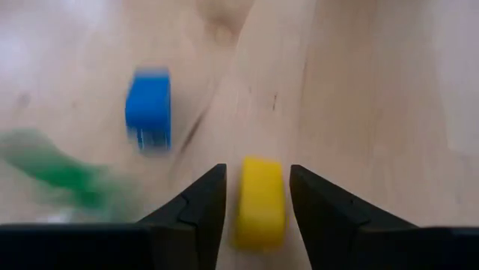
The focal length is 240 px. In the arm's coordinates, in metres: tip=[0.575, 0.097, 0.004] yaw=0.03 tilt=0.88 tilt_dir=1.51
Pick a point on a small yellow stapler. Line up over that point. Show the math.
Small yellow stapler: pixel (260, 202)
Going straight down, the gripper lands at: (261, 176)
Gap right in the image ~ -0.003 m
Gap up in the image ~ -0.014 m
Image right, in the arm's axes = (cos(yaw), sin(yaw)) = (cos(0.03), sin(0.03)) = (1.000, 0.030)
Image up, in the arm's axes = (-sin(yaw), cos(yaw)) = (-0.030, 1.000)
Move = gap right * image right + gap up * image up = -0.003 * (1.000, 0.030) + (-0.014) * (-0.030, 1.000) = (-0.003, -0.014) m
Goal = tip + move = (0.575, 0.097) + (-0.003, -0.014) = (0.572, 0.083) m
Distance to move = sqrt((-0.003)**2 + (-0.014)**2) = 0.014 m
Already lined up (within 0.02 m)? 0.014 < 0.02, so yes
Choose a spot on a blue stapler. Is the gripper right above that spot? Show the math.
Blue stapler: pixel (148, 109)
Going straight down, the gripper lands at: (261, 176)
Gap right in the image ~ -0.052 m
Gap up in the image ~ 0.027 m
Image right, in the arm's axes = (cos(yaw), sin(yaw)) = (cos(0.03), sin(0.03)) = (1.000, 0.030)
Image up, in the arm's axes = (-sin(yaw), cos(yaw)) = (-0.030, 1.000)
Move = gap right * image right + gap up * image up = -0.052 * (1.000, 0.030) + 0.027 * (-0.030, 1.000) = (-0.053, 0.025) m
Goal = tip + move = (0.575, 0.097) + (-0.053, 0.025) = (0.522, 0.122) m
Distance to move = sqrt((-0.053)**2 + 0.025**2) = 0.059 m
Lined up (within 0.02 m)? 0.059 >= 0.02, so no
